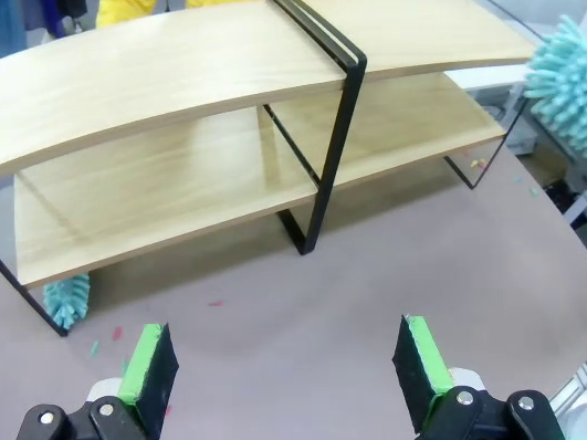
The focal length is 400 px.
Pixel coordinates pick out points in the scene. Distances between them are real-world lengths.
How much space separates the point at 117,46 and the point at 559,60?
0.424m

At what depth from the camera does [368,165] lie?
56.3cm

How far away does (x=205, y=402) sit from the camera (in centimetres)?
50.1

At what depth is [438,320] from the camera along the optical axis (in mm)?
616

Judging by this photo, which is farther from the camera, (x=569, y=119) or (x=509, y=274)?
(x=509, y=274)

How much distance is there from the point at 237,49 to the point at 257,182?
18.6 cm

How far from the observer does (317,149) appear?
22.39 inches

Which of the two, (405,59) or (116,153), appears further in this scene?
(116,153)

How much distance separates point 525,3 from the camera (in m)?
1.749

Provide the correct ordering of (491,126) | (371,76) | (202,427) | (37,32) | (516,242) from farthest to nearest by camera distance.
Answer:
(37,32) > (516,242) > (491,126) > (202,427) > (371,76)

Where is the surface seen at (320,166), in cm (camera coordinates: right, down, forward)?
(3.7, -7.4, 55.0)

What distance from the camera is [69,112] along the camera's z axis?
1.013ft

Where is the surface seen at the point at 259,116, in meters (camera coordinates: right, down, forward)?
(-0.052, -0.160, 0.606)

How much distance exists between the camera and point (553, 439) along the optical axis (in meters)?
0.068

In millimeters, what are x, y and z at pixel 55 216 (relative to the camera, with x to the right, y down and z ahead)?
(-303, -6, 452)

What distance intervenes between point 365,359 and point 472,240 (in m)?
0.327

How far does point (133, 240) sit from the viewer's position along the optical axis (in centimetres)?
44.9

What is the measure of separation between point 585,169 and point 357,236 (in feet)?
7.983

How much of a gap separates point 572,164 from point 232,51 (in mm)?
2652

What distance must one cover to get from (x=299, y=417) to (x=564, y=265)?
0.626m

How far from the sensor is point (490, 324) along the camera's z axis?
0.620 m

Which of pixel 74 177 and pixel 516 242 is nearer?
pixel 74 177

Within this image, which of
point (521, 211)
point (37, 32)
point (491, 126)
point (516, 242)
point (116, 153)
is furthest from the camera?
point (37, 32)
